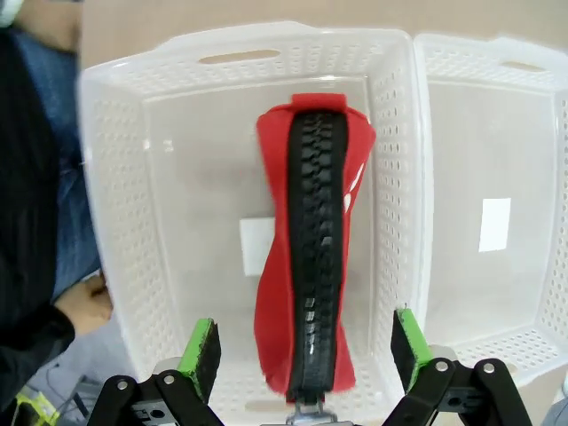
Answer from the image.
Depth comparison between the surface at 92,51 and the surface at 468,338: which is farther?
[a] the surface at 468,338
[b] the surface at 92,51
a

Judging by depth only, is the surface at 371,405 nearer to the viewer than the surface at 295,109?
[a] Yes
[b] No
b

is the surface at 533,180 closer than 0.55 meters to the camera
[a] No
[b] Yes
b

